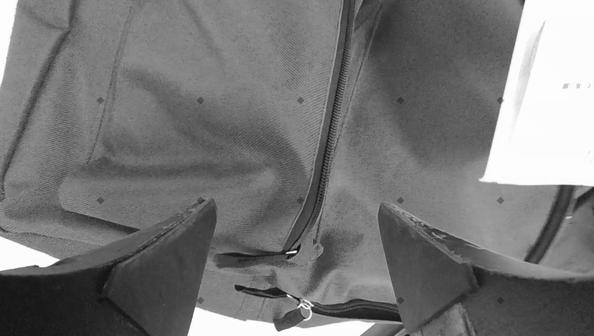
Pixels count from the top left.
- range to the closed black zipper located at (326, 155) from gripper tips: 0.033 meters
